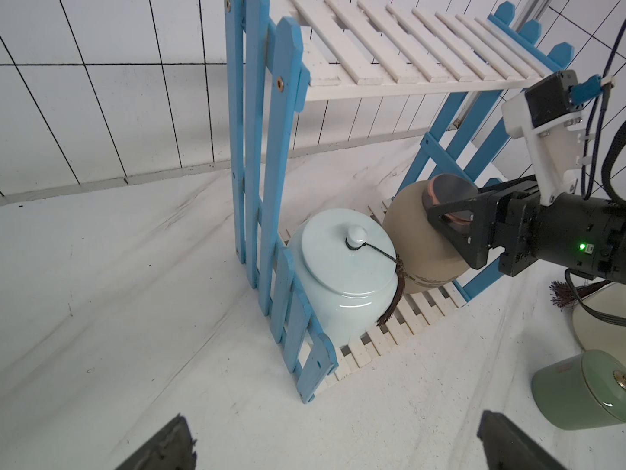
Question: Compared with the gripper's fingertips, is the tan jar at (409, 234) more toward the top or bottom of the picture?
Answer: The tan jar at (409, 234) is closer to the top edge than the gripper's fingertips.

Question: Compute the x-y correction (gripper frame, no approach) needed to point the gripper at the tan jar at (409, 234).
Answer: Go 0.092 meters to the right and 0.038 meters down.

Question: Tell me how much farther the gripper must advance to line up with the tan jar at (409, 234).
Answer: 0.250 meters.

